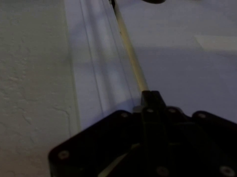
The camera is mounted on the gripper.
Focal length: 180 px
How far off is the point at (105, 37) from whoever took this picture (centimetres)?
That's 21.5 centimetres.
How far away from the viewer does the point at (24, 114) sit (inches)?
That's 5.9 inches.
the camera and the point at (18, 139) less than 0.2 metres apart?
yes
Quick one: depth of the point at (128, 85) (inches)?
About 7.3 inches from the camera.
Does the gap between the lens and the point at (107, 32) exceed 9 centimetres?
yes
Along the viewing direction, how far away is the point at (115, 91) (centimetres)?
That's 17.6 centimetres.
